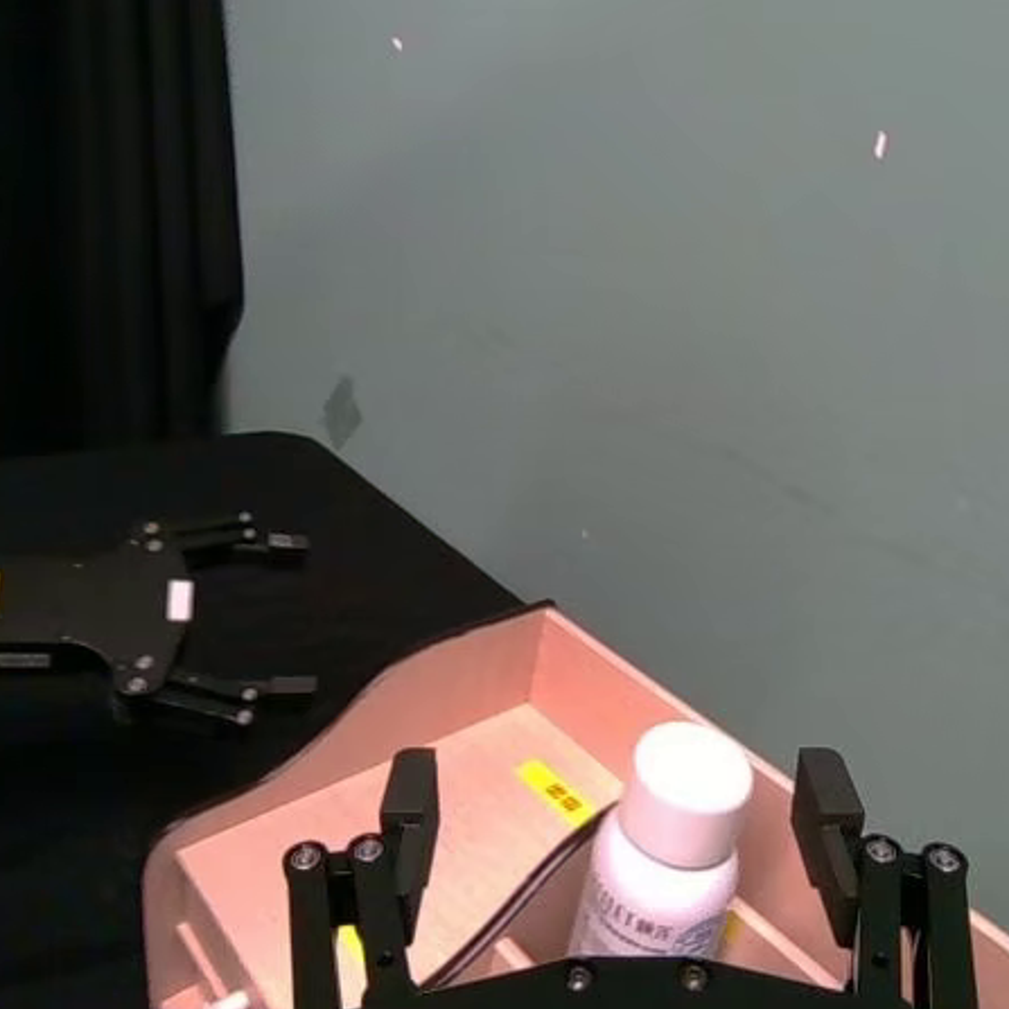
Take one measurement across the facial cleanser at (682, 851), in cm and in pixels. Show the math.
Real span: about 4.2 cm
Edges: (599, 829), (739, 866)
Span in the image = sqrt((739 - 599)^2 + (866 - 829)^2) = 145 px
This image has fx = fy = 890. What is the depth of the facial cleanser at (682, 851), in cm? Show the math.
Distance from the camera = focal length * real span / span in the image = 890 * 4.2 / 145 = 25.8 cm
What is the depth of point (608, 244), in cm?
58.1
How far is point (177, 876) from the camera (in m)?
0.331
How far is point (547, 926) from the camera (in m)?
0.307
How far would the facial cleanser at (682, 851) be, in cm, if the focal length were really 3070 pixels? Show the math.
Distance from the camera = focal length * real span / span in the image = 3070 * 4.2 / 145 = 88.9 cm
